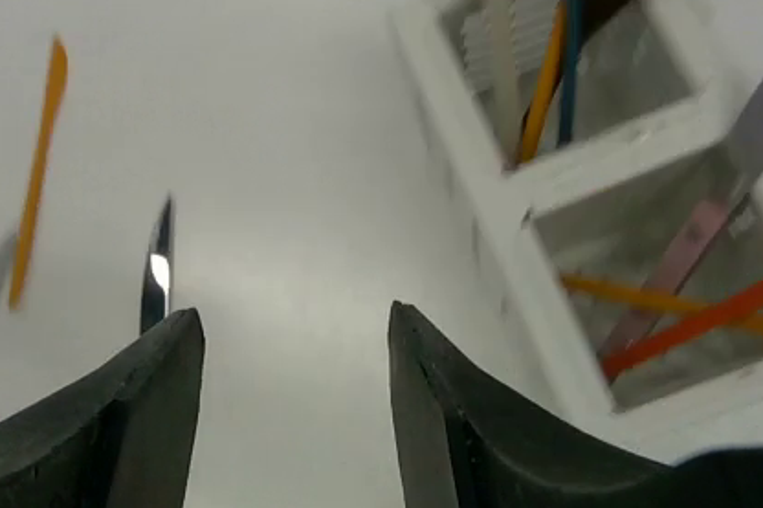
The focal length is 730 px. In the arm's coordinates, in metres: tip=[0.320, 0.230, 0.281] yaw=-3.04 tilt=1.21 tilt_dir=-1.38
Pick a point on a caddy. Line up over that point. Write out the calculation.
Caddy: at (519, 222)
Spot straight below the gripper: (431, 411)
Offset right in the picture ≈ 0.050 m
Offset up in the picture ≈ 0.054 m
Picture right, in the arm's axes = (cos(yaw), sin(yaw)) = (cos(-3.04), sin(-3.04)) = (-0.995, -0.101)
Picture up, in the arm's axes = (-sin(yaw), cos(yaw)) = (0.101, -0.995)
Move = offset right * picture right + offset up * picture up = 0.050 * (-0.995, -0.101) + 0.054 * (0.101, -0.995) = (-0.044, -0.059) m
Target = tip + move = (0.320, 0.230) + (-0.044, -0.059) = (0.276, 0.171) m
Length of the move = sqrt((-0.044)^2 + (-0.059)^2) = 0.074 m
Lined up to begin with (within 0.02 m)? 0.074 >= 0.02, so no
